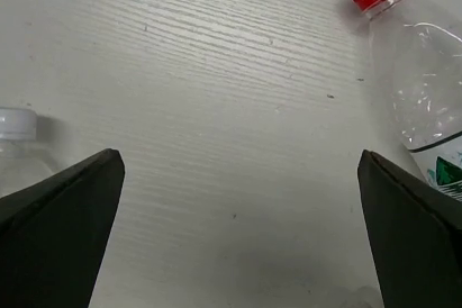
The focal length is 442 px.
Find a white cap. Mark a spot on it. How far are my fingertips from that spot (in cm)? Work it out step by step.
Where the fingertips would meet: pixel (240, 161), depth ≈ 14.9 cm
White cap: pixel (7, 124), depth ≈ 24.3 cm
Forward = object depth - fingertip depth = 24.3 - 14.9 = 9.4 cm
Right of the fingertips ≈ -13.4 cm
Down from the fingertips ≈ -1.0 cm
Distance = sqrt(forward^2 + right^2 + down^2) = sqrt(9.4^2 + (-13.4)^2 + (-1.0)^2) = 16.4 cm
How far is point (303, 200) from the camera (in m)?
0.284
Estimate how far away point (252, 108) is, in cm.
28.4
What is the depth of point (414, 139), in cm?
24.3
